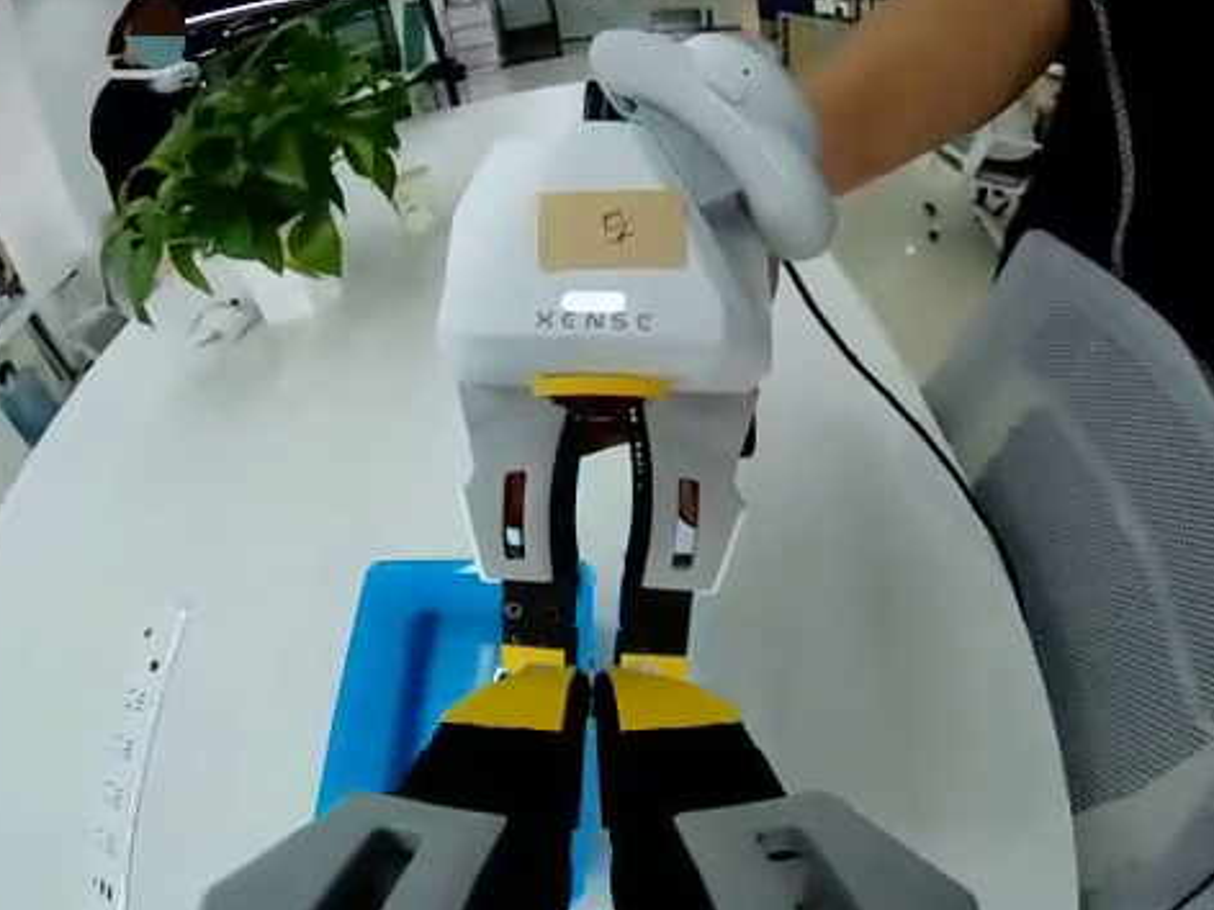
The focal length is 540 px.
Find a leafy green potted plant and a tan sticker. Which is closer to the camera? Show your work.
Leafy green potted plant: at (243, 183), depth ≈ 42.4 cm
Tan sticker: at (590, 230), depth ≈ 8.8 cm
Compare the depths: 8.8 < 42.4
Answer: tan sticker
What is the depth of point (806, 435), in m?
0.358
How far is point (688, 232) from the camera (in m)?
0.087
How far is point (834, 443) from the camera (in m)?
0.350
